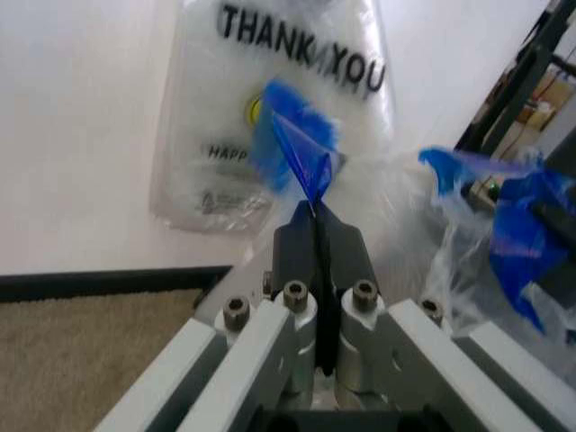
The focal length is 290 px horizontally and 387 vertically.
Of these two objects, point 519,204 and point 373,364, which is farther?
point 519,204

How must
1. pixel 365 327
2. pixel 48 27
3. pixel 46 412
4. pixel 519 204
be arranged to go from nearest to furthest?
pixel 365 327
pixel 519 204
pixel 48 27
pixel 46 412

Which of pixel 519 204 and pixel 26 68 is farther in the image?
pixel 26 68

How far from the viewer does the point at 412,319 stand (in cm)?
7.2

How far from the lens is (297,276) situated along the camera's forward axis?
96 mm

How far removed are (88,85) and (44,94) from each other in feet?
0.162

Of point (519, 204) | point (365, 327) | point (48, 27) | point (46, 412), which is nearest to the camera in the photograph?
point (365, 327)

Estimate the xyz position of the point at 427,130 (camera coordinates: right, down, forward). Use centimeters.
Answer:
(31.5, -14.6, 65.1)

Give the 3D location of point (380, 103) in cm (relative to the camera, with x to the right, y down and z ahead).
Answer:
(13.4, -12.3, 42.0)

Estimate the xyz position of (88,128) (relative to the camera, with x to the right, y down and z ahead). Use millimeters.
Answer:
(-271, -92, 395)

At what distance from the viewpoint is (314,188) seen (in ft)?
0.431

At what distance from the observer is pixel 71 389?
47.0cm

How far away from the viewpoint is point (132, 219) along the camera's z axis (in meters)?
0.501

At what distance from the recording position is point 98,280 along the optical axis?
54.3cm

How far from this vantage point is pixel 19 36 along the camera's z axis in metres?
0.320

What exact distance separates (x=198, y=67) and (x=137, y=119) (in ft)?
0.403

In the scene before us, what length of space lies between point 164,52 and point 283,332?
38.7cm

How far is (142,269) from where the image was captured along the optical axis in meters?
0.574

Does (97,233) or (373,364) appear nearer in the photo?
(373,364)

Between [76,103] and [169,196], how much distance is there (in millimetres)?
144

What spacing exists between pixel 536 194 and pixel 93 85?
48.1 centimetres

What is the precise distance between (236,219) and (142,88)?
7.67 inches

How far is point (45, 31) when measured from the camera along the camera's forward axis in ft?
1.064
